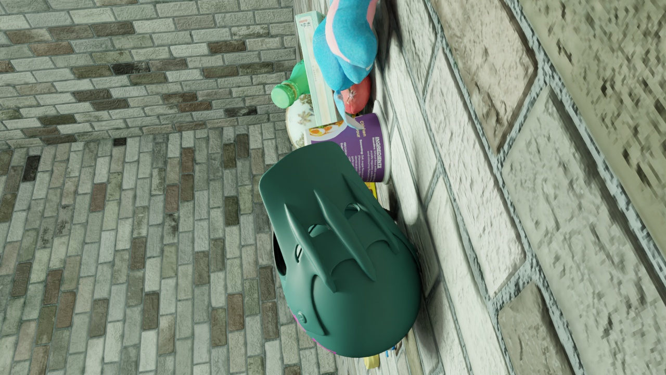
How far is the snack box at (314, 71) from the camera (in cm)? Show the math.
Opposite edges: (307, 12), (329, 123)
Physical size ~ 20.3 cm
Size in the image = sqrt((329 - 307)**2 + (123 - 12)**2) = 113 px
Focal length ~ 480 px
Distance = focal length * physical size / size in the image = 480 * 20.3 / 113 = 86.2 cm
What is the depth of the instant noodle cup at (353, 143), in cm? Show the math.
Opposite edges: (304, 141), (389, 141)
Physical size ~ 13.6 cm
Size in the image = 389 - 304 = 85 px
Distance = focal length * physical size / size in the image = 480 * 13.6 / 85 = 76.8 cm
